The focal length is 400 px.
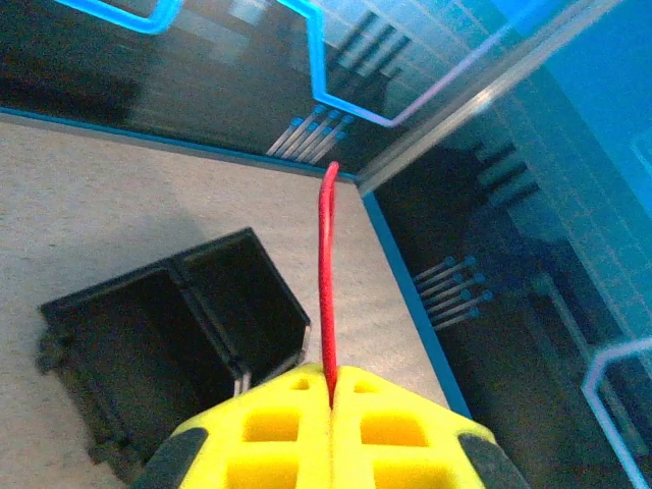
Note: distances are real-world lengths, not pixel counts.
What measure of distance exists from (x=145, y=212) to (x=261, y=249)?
154mm

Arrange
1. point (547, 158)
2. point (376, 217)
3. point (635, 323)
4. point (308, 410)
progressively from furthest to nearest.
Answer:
point (376, 217) → point (547, 158) → point (635, 323) → point (308, 410)

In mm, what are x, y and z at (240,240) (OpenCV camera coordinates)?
(-102, -4, 477)

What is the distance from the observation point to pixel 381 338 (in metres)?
0.685

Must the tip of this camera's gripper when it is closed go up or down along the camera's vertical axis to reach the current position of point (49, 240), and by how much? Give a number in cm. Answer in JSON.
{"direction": "up", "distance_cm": 3.7}

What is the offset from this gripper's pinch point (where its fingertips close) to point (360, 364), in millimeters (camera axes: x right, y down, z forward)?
(52, 154, 527)

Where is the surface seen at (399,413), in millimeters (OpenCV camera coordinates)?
(13, 30, 71)

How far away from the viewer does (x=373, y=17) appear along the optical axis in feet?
1.735

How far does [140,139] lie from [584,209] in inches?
27.26

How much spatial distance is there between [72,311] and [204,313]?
11.2 centimetres

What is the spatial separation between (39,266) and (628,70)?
2.717ft

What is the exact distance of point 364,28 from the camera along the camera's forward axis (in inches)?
21.23

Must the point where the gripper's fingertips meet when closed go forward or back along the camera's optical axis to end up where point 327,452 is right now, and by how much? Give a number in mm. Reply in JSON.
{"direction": "back", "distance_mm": 35}

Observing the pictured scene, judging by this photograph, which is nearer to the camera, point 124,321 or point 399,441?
point 399,441

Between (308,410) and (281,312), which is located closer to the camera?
(308,410)

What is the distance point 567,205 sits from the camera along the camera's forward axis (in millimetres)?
658

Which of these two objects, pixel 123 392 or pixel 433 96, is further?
pixel 433 96

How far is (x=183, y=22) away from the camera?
440 mm

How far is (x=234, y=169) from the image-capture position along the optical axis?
641mm

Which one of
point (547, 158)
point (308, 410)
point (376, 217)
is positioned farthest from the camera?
point (376, 217)

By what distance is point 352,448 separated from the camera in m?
0.059

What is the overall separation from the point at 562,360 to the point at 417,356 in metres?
0.241

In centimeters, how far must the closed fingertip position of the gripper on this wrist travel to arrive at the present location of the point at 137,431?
36.0

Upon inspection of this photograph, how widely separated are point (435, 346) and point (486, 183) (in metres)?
0.337

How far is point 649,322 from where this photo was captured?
58.6 centimetres

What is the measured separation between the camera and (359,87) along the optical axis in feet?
2.119

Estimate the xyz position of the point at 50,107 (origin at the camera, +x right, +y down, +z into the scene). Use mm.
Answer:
(-332, -164, 472)
